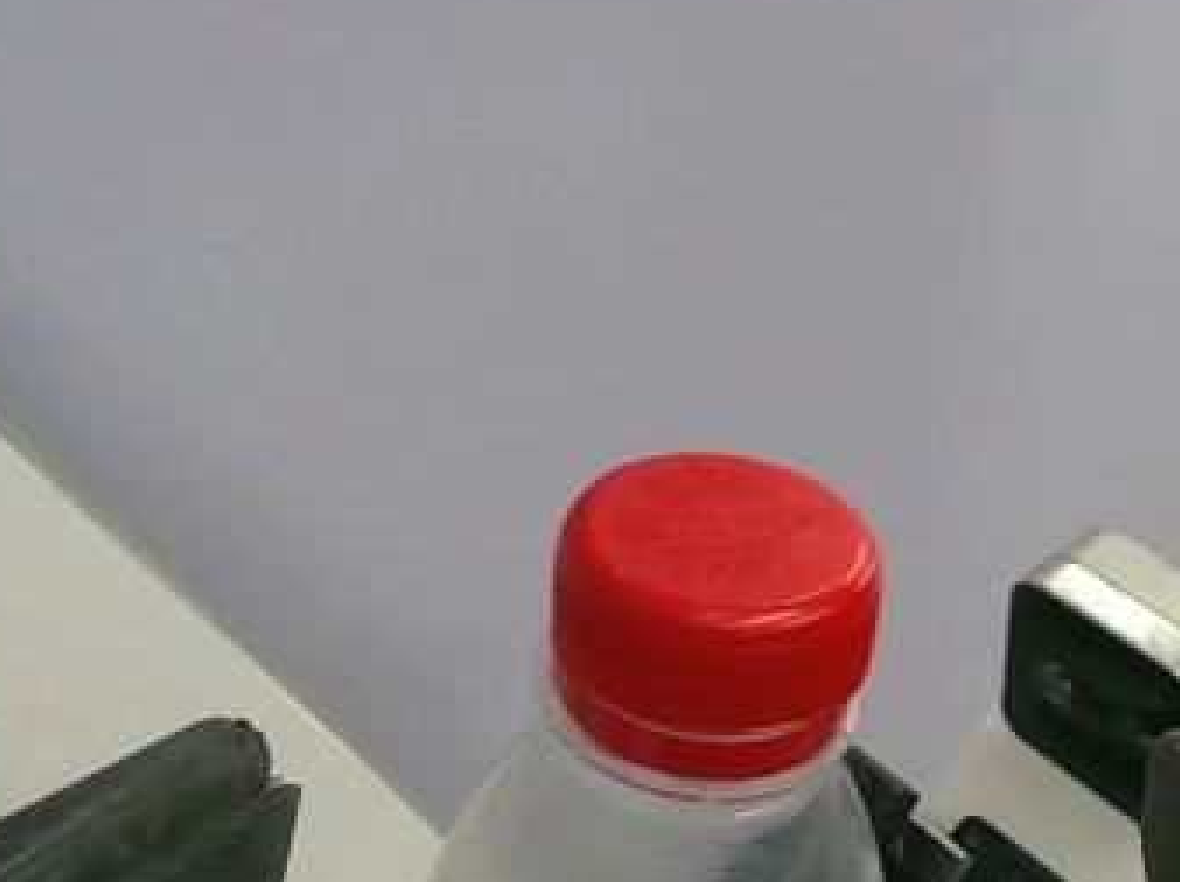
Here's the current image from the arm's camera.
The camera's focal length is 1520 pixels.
Width-wise, the red cap @ x=716, y=554 comes in at 3.0 cm.
From the viewpoint of this photo, the red cap @ x=716, y=554 is 14.0 cm away.
